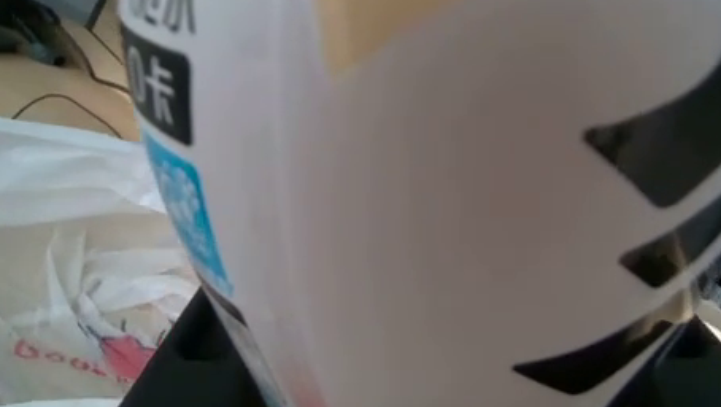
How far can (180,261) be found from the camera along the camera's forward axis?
41.4cm

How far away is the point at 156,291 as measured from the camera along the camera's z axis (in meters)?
0.385

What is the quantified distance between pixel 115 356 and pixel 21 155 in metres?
0.141

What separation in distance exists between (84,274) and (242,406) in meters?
0.348

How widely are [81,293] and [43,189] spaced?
0.246 feet

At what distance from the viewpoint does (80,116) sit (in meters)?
0.659

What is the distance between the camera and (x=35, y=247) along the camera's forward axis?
368 mm

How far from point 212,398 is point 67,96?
2.415 feet

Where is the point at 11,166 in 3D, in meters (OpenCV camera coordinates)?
(-0.221, -0.023, 0.338)

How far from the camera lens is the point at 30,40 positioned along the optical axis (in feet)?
2.471

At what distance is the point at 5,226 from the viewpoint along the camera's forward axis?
36.8 centimetres

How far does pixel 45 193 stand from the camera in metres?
0.364

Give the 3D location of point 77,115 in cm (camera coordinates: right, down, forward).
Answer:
(-35.0, -10.8, 65.9)

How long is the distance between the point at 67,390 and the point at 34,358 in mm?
30

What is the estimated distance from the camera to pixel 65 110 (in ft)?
2.146

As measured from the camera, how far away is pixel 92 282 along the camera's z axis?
14.56 inches

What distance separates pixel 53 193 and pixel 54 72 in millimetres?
466

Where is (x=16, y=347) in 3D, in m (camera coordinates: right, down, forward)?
(-0.196, 0.082, 0.299)
